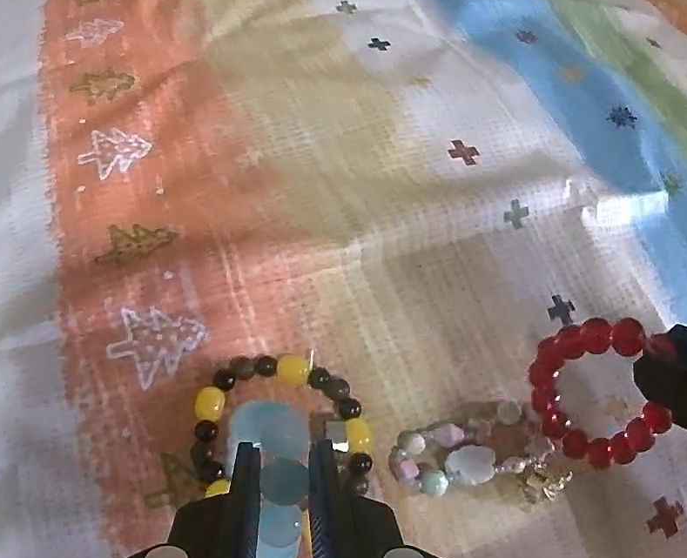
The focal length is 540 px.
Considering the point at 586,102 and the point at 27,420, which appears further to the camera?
the point at 586,102

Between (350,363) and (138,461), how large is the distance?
0.10 metres

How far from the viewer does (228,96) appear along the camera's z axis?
1.009ft

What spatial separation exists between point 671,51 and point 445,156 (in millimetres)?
364

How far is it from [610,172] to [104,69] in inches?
13.13

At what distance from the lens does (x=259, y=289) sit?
9.31 inches

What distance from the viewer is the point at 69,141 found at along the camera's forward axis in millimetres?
275

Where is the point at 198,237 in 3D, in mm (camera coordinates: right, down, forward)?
(-70, -21, 252)

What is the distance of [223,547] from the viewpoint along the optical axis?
0.259 ft

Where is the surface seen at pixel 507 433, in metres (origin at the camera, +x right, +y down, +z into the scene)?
(0.072, 0.065, 0.218)

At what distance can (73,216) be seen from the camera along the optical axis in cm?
25.2

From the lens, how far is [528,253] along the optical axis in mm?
265

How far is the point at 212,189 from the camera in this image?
26.9 cm

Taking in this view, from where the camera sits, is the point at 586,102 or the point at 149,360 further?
the point at 586,102

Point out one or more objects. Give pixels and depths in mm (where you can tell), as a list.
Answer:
- striped patterned cloth (186, 146): 284 mm
- light blue bead bracelet (273, 452)
- gold charm (541, 486): 206 mm

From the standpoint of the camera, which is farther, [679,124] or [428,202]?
[679,124]

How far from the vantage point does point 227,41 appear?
0.34 metres

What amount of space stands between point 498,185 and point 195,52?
8.43 inches
